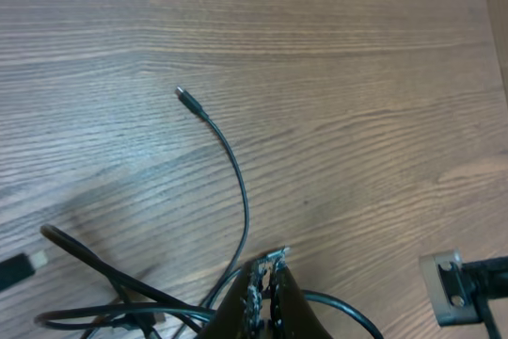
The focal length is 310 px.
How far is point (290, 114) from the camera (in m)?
0.360
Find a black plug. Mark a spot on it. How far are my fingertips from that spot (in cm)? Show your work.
Where the fingertips would meet: at (267, 278), depth ≈ 9.5 cm
Black plug: at (2, 276), depth ≈ 23.2 cm
Forward = object depth − fingertip depth = 23.2 − 9.5 = 13.7 cm
Right of the fingertips ≈ -20.5 cm
Down from the fingertips ≈ 4.8 cm
Distance = √(forward² + right² + down²) = √(13.7² + (-20.5)² + 4.8²) = 25.1 cm
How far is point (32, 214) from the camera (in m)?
0.243
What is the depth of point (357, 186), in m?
0.399
